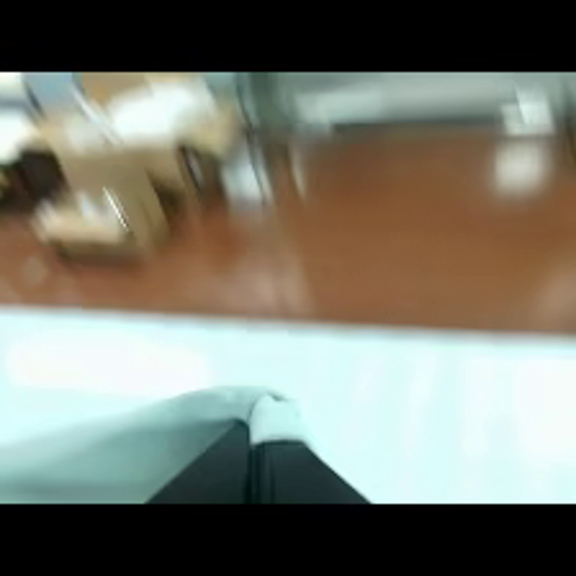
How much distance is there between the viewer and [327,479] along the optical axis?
14.4cm

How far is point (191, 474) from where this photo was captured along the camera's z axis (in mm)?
145

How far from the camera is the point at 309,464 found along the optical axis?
0.152 meters
